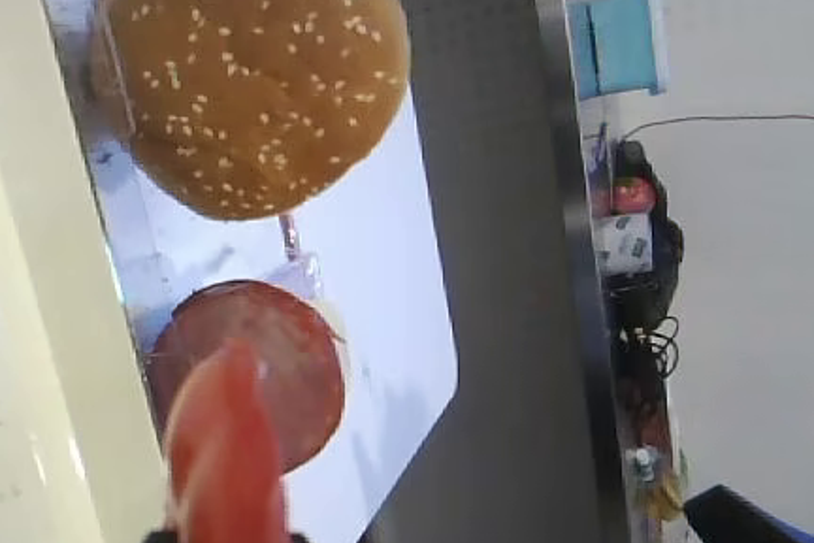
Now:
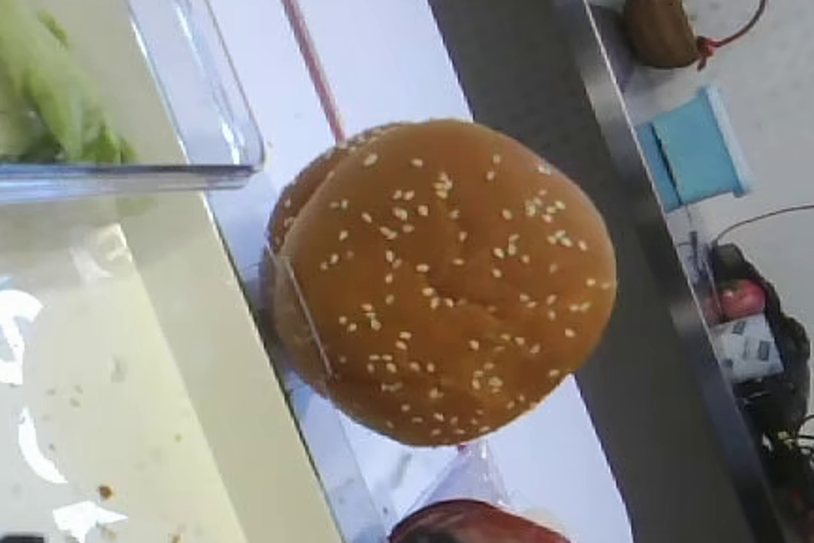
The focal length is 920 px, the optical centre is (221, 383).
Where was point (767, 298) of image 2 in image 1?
[657, 199]
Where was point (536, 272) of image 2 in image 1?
[328, 54]
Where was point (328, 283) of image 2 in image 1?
[137, 35]
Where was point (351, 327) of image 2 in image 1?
[154, 83]
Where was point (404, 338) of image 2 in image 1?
[200, 101]
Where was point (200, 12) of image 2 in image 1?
out of view
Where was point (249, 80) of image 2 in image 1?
out of view
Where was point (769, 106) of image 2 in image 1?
[703, 9]
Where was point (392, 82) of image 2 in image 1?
out of view
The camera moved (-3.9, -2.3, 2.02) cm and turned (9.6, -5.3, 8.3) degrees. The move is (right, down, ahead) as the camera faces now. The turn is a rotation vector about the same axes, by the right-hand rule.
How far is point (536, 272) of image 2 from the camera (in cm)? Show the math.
In image 1: (328, 54)
Lens distortion: small
Corrected for the turn = (328, 54) rotated by (-9.6, 5.3, -8.3) degrees = (372, 199)
Shift in x = 372 − 536 = -164 px
Pixels from centre = 372 − 221 = 151 px
Depth = (focal length × move right − pixels from centre × move ahead) ÷ shift = (920 × (-3.9) − 151 × 2.02) ÷ (-164) = (-3588 − 305.02) ÷ (-164) = -3893.02 ÷ (-164) = 23.7 cm
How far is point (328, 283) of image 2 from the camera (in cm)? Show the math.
In image 1: (137, 35)
Lens distortion: small
Corrected for the turn = (137, 35) rotated by (-9.6, 5.3, -8.3) degrees = (188, 212)
Shift in x = 188 − 328 = -140 px
Pixels from centre = 188 − 221 = -33 px
Depth = (focal length × move right − pixels from centre × move ahead) ÷ shift = (920 × (-3.9) − (-33) × 2.02) ÷ (-140) = (-3588 − (-66.66)) ÷ (-140) = -3521.34 ÷ (-140) = 25.2 cm
